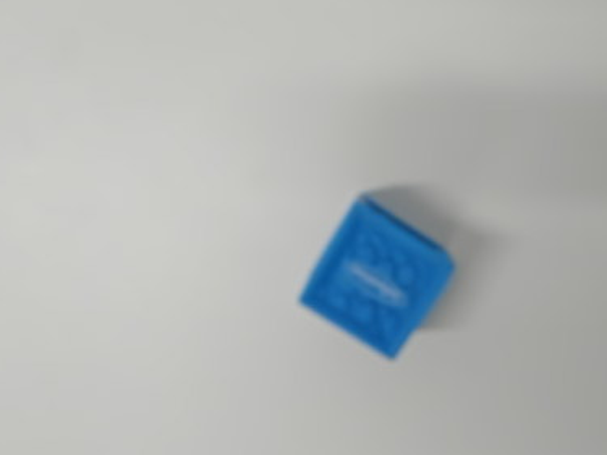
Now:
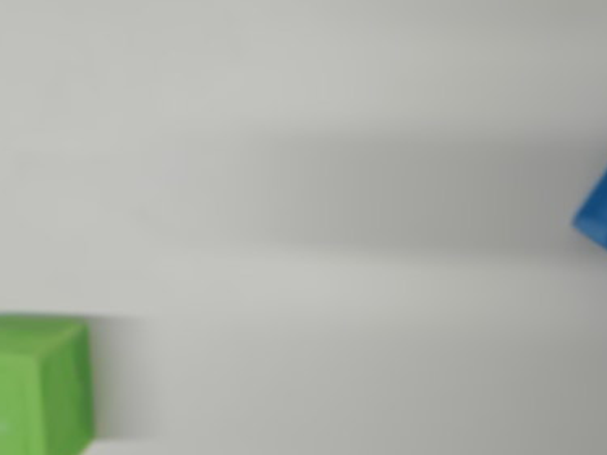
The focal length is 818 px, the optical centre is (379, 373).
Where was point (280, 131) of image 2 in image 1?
[68, 212]
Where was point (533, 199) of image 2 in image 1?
[272, 263]
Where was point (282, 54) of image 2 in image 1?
[64, 153]
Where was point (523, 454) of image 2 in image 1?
out of view
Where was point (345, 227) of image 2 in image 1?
[125, 285]
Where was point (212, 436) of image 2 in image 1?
[31, 451]
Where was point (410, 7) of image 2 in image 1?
[161, 117]
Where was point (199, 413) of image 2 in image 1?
[19, 433]
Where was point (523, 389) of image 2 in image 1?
[279, 411]
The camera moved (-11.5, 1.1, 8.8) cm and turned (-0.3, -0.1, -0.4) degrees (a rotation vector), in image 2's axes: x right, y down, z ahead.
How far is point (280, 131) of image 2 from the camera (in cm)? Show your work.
Match in image 1: (68, 212)
Lens distortion: small
Without the rotation = (68, 212) rotated by (0.3, 0.1, 0.4) degrees = (70, 205)
Disparity in x = 70 - 280 = -210 px
Pixels from centre = 70 - 379 = -309 px
Depth = (focal length * move right - pixels from centre * move ahead) / disparity = (818 * (-11.5) - (-309) * 8.8) / (-210) = (-9407 - (-2719.2)) / (-210) = -6687.8 / (-210) = 31.8 cm
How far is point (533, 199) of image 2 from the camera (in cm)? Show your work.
Match in image 1: (272, 263)
Lens distortion: small
Without the rotation = (272, 263) rotated by (0.3, 0.1, 0.4) degrees = (274, 258)
Disparity in x = 274 - 533 = -259 px
Pixels from centre = 274 - 379 = -105 px
Depth = (focal length * move right - pixels from centre * move ahead) / disparity = (818 * (-11.5) - (-105) * 8.8) / (-259) = (-9407 - (-924)) / (-259) = -8483 / (-259) = 32.8 cm
